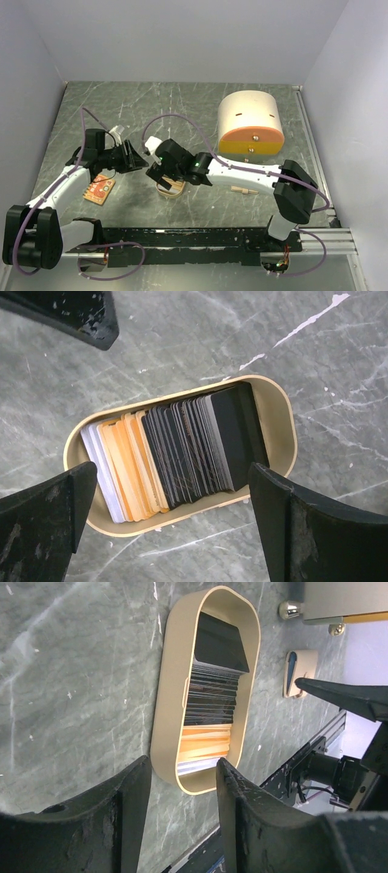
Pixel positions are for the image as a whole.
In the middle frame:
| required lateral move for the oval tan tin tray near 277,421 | Right |
